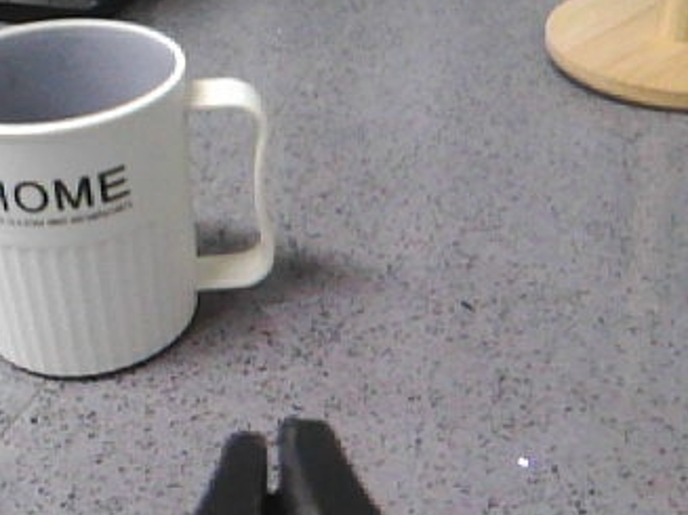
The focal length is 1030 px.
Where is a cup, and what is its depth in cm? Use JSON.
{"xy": [11, 89], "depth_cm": 35.5}
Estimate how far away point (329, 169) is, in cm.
45.2
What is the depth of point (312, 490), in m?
0.096
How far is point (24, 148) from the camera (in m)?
0.290
